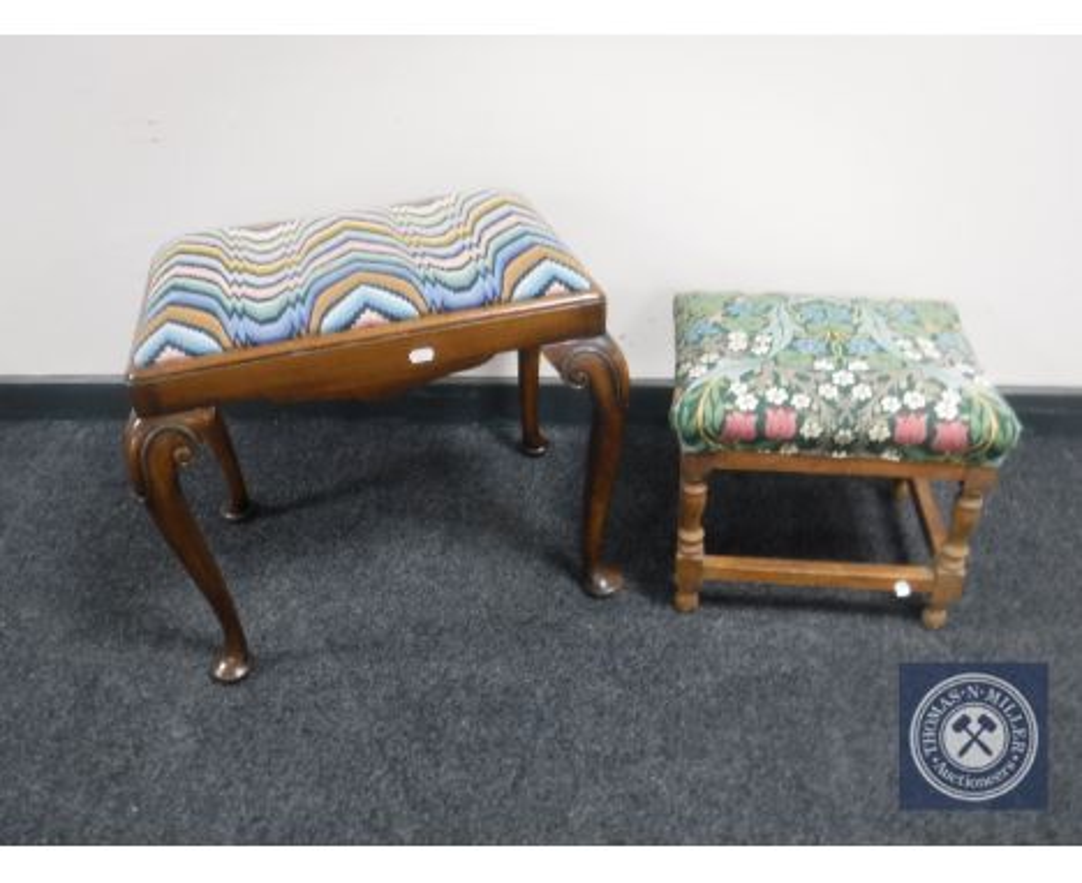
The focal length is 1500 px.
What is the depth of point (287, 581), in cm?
188.5
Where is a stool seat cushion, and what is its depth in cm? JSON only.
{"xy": [350, 273], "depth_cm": 157.3}
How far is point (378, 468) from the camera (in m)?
2.080
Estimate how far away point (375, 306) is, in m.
1.546
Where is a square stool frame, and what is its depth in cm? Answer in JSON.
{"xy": [835, 574], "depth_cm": 174.2}
